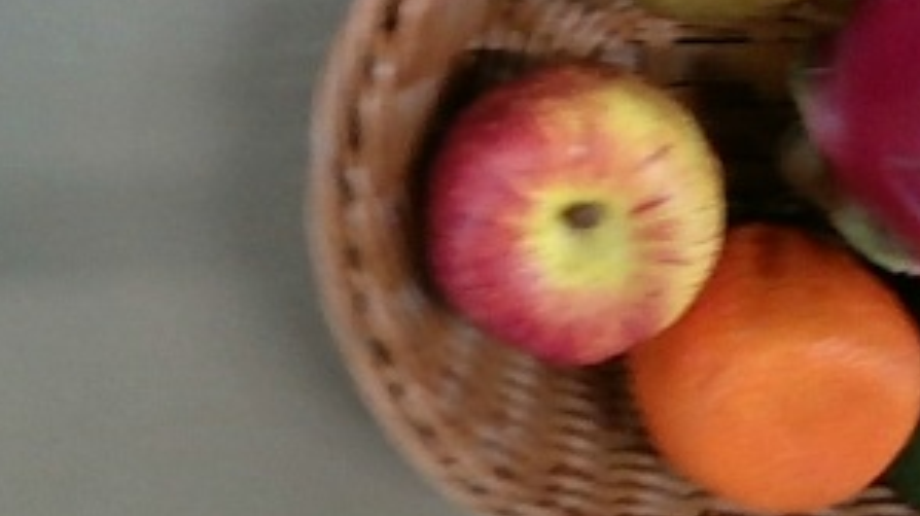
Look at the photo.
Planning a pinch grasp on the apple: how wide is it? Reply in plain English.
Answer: About 6.7 centimetres across.
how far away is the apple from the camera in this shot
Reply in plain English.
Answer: Estimated at 26.9 centimetres.
